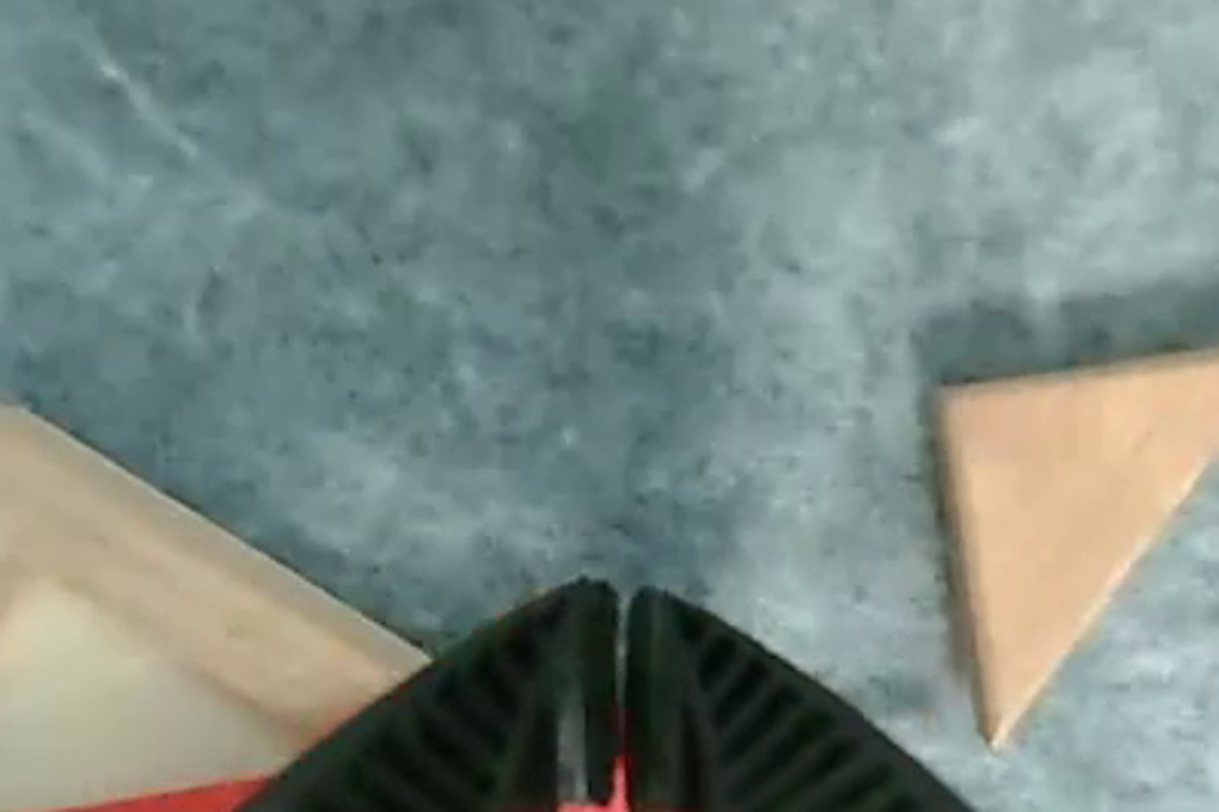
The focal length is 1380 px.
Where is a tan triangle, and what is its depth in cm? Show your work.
Position in the image: (1073, 464)
Endpoints: (940, 395), (1144, 547)
Size in the image = √((1144 − 940)² + (547 − 395)²) = 254 px
Actual size ≈ 2.4 cm
Distance from the camera = focal length × actual size ÷ size in the image = 1380 × 2.4 ÷ 254 = 13.0 cm
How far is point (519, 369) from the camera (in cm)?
13.7
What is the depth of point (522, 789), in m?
0.102
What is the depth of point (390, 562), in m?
0.138
